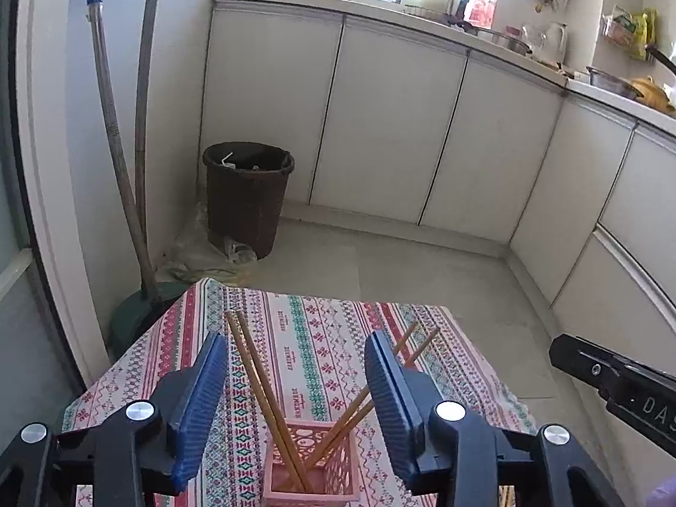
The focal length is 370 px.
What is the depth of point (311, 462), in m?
0.296
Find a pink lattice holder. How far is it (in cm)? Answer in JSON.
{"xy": [336, 477], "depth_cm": 29.9}
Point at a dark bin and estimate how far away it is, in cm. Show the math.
Pixel: (246, 195)
Edges: (206, 186), (281, 206)
Apparent span = sqrt((281 - 206)**2 + (206 - 186)**2) = 78 px
Physical span ~ 22.0 cm
Depth = focal length * physical span / apparent span = 370 * 22.0 / 78 = 104.4 cm
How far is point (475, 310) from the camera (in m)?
1.079
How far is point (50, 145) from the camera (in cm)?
28.8
